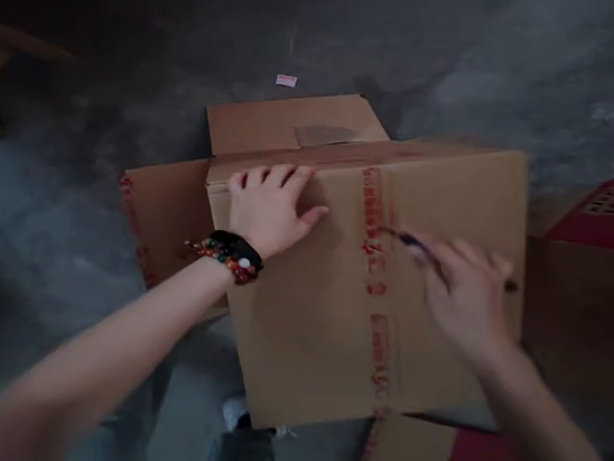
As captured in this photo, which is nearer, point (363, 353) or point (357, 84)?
point (363, 353)

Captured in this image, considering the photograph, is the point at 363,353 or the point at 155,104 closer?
the point at 363,353

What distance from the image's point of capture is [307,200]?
1.276 feet

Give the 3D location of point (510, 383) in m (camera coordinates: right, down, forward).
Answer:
(0.137, 0.136, 0.320)

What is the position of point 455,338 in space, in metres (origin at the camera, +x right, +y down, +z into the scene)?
(0.114, 0.109, 0.346)

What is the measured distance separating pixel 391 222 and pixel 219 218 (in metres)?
0.201

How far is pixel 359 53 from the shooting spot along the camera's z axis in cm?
74.6

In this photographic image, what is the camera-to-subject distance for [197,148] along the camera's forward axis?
736mm

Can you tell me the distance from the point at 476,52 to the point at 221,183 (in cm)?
81.6

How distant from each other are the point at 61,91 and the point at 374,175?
0.700 metres

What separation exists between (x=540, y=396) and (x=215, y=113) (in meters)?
0.698

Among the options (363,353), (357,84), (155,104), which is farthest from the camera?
(357,84)

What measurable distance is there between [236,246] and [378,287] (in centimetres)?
23.6

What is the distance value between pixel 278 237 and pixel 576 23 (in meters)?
1.077

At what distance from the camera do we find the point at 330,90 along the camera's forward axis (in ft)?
2.477

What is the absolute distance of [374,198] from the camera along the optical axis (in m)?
0.430

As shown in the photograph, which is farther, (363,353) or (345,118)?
(345,118)

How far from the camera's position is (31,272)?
760 mm

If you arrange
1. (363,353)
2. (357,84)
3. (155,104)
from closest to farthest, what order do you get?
1. (363,353)
2. (155,104)
3. (357,84)

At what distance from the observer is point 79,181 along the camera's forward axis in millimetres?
687

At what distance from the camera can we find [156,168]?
0.597 meters

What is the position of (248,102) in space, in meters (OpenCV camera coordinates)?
(-0.124, -0.371, 0.714)

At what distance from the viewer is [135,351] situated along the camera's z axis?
24.7cm
